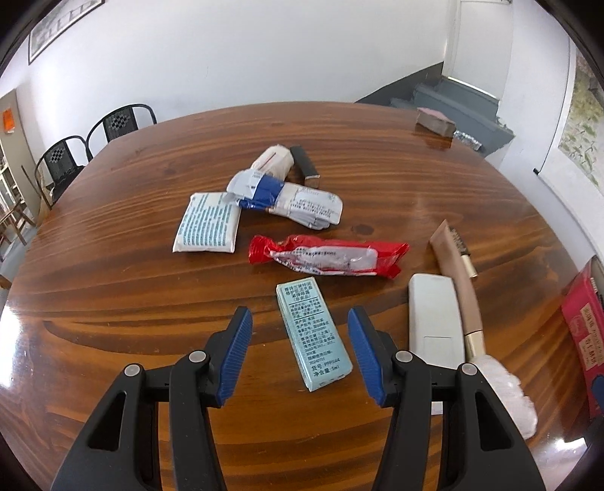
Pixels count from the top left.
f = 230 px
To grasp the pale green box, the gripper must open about 3 cm.
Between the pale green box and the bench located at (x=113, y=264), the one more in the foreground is the pale green box.
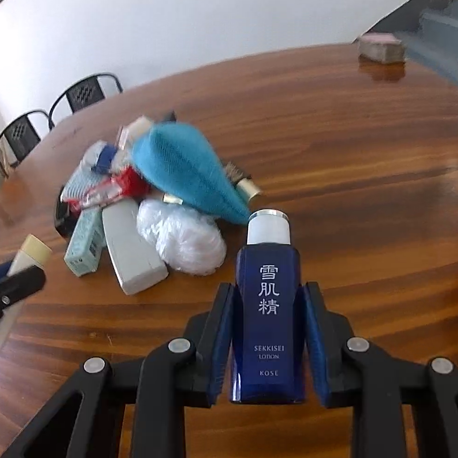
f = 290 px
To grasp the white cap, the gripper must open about 2 cm.
